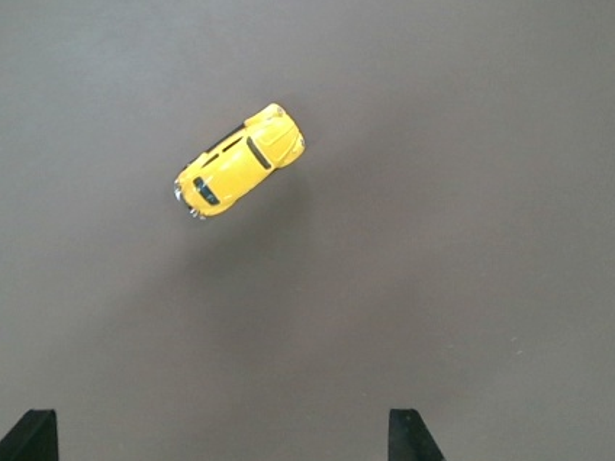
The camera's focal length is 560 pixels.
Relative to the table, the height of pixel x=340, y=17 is 0.0cm.
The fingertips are 31.2cm off the table.
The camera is 46.0cm above the table.
